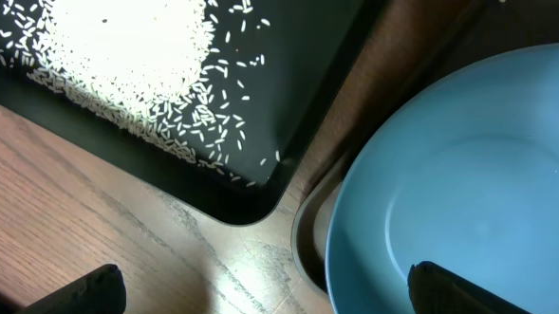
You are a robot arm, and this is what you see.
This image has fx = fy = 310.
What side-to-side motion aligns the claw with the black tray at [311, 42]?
For the fingers to line up with the black tray at [311, 42], the hand should shift 1.1 in to the right.

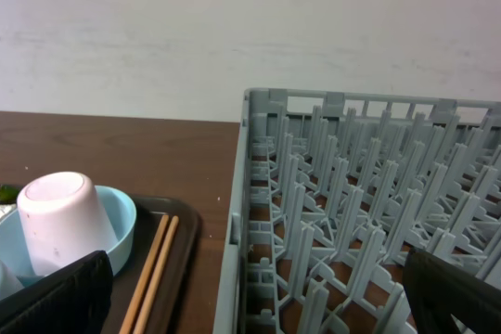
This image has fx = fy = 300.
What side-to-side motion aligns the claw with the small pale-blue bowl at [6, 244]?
For the fingers to line up with the small pale-blue bowl at [6, 244], the hand should shift 8.6 in to the left.

